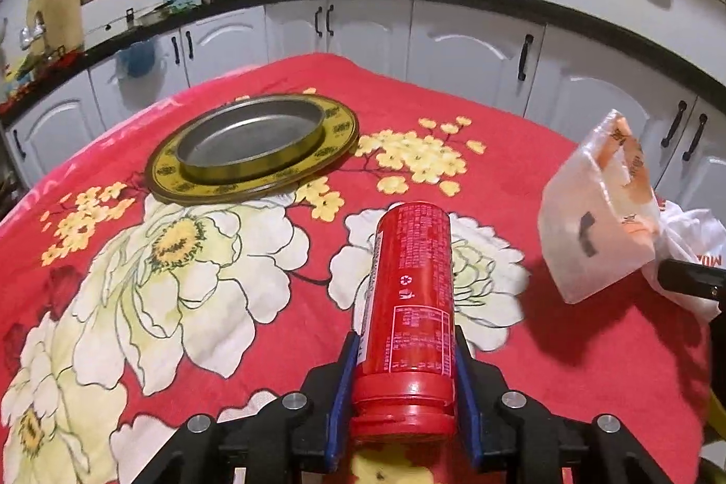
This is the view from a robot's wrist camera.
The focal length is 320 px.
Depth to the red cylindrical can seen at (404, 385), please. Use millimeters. About 85 mm.
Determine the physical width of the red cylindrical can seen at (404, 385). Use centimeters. About 3.0 cm.
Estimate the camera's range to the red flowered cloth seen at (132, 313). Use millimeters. About 123 mm.
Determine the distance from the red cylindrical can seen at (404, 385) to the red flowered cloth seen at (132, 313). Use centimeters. About 14.7 cm.
